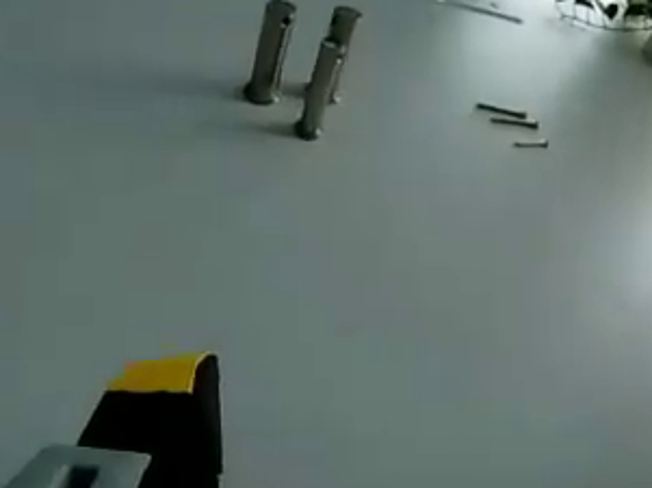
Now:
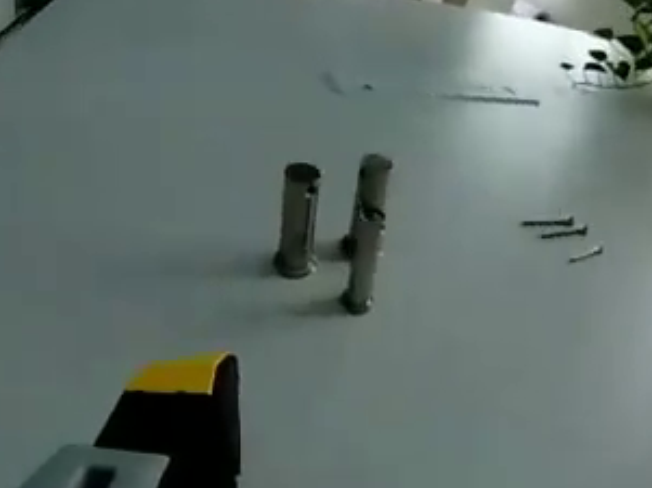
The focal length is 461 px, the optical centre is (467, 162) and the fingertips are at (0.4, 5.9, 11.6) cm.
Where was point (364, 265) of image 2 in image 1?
[318, 94]
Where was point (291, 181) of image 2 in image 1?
[270, 19]
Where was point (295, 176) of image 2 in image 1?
[274, 14]
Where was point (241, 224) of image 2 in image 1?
[220, 60]
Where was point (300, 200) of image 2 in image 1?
[275, 33]
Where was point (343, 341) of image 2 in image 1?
[290, 160]
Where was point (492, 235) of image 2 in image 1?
[447, 110]
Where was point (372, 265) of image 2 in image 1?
[325, 95]
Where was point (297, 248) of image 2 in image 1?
[266, 80]
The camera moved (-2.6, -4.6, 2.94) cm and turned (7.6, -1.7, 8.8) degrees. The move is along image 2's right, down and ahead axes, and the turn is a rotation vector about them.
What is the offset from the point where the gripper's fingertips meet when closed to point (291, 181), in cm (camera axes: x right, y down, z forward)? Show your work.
In image 1: (270, 19)
Lens distortion: too large to triangulate
Estimated depth ~ 22.2 cm
Right of the camera ~ -8.9 cm
Down from the camera ~ 0.9 cm
Offset = (right, down, depth) - fingertips = (-8.9, 0.9, 22.2) - (0.4, 5.9, 11.6) = (-9.3, -5.0, 10.6) cm
Would the fingertips close on that exact spot? no
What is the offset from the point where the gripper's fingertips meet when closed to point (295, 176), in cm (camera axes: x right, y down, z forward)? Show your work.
In image 1: (274, 14)
Lens distortion: too large to triangulate
Estimated depth ~ 22.4 cm
Right of the camera ~ -8.8 cm
Down from the camera ~ 0.7 cm
Offset = (right, down, depth) - fingertips = (-8.8, 0.7, 22.4) - (0.4, 5.9, 11.6) = (-9.2, -5.2, 10.8) cm
Would the fingertips close on that exact spot? no
